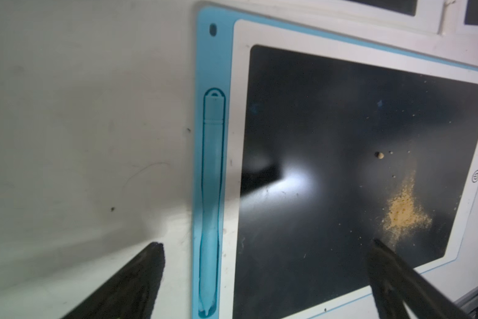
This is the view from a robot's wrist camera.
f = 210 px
Query: Which direction, left or right, do you sweep the tablet to get it closer to the gripper, as the camera sees it?
Result: Left.
Query: If I tell someone standing where the camera is to look right of the blue stylus to find the tablet, is that correct advice?
Result: Yes.
